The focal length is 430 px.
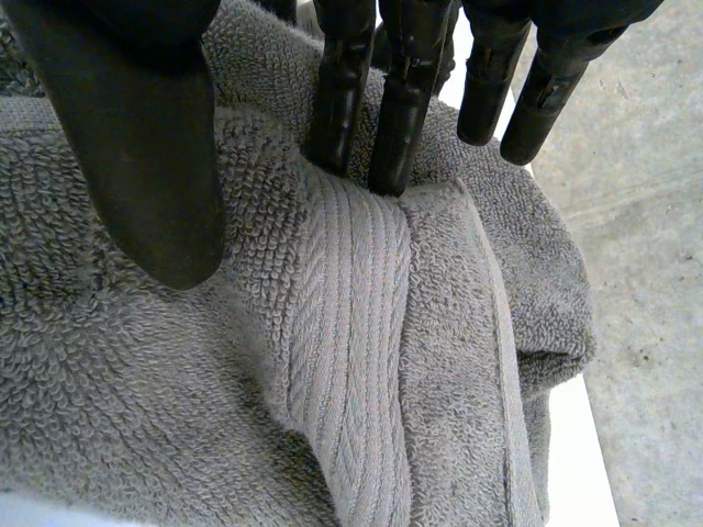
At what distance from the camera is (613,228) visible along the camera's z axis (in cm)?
58.9

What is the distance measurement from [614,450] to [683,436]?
3.06 inches

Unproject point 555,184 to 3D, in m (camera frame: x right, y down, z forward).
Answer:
(0.313, -0.113, 0.649)

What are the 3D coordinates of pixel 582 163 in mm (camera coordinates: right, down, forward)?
(344, -142, 629)

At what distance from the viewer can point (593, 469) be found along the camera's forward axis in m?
0.510

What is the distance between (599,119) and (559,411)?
42.4 cm

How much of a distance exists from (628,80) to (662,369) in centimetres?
39.7

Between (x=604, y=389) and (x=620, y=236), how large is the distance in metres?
0.205

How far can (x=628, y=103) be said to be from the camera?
60.1cm

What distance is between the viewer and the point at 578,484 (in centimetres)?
45.5

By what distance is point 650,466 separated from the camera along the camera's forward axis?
520 millimetres

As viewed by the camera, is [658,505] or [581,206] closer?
[658,505]

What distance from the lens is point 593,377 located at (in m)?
0.575

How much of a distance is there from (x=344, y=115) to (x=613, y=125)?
627mm

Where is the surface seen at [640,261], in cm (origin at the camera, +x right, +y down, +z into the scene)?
(38.4, 0.2, 56.1)

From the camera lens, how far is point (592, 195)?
0.613 meters

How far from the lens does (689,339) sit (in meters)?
0.517

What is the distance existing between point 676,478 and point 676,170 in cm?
37.7

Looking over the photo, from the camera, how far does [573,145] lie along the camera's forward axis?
640 mm
